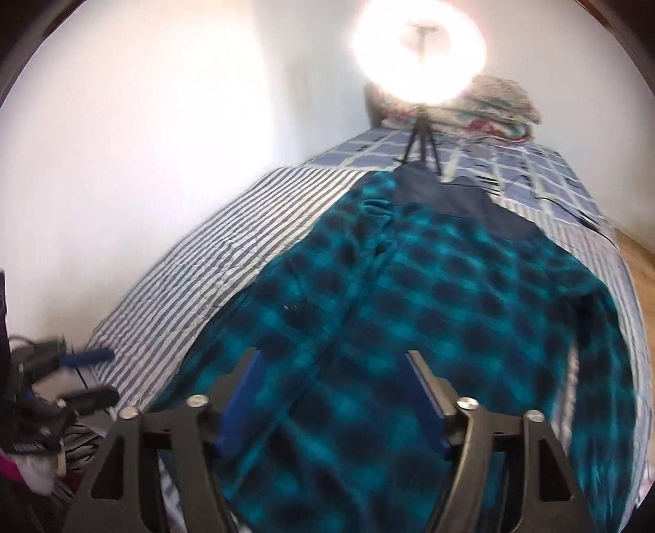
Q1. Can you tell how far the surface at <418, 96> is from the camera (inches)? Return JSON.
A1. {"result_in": 17.3}

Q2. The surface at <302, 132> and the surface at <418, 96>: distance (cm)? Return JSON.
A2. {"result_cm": 41.8}

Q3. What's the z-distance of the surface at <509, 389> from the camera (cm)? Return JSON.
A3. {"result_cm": 19.6}

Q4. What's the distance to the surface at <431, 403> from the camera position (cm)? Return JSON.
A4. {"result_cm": 7.6}

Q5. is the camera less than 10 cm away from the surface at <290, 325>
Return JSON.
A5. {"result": false}

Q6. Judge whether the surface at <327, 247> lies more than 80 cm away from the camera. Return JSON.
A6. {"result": false}

